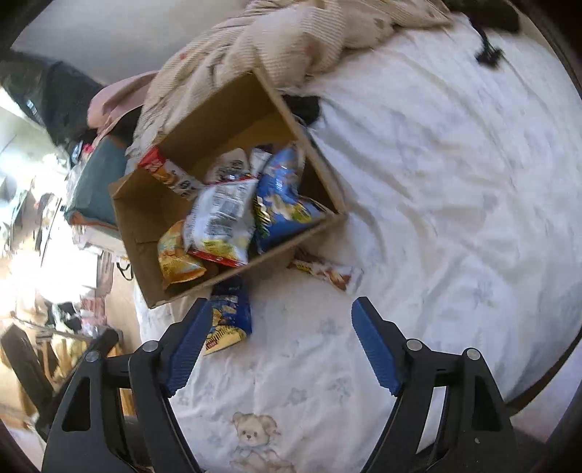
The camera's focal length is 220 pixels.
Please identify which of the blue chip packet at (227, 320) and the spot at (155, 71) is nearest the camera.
the blue chip packet at (227, 320)
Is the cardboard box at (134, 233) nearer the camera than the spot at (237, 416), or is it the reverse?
the spot at (237, 416)
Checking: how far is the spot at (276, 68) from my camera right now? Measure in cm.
~31.7 cm
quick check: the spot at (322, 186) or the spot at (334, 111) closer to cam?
the spot at (322, 186)
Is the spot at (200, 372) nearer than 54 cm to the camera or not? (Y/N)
Y
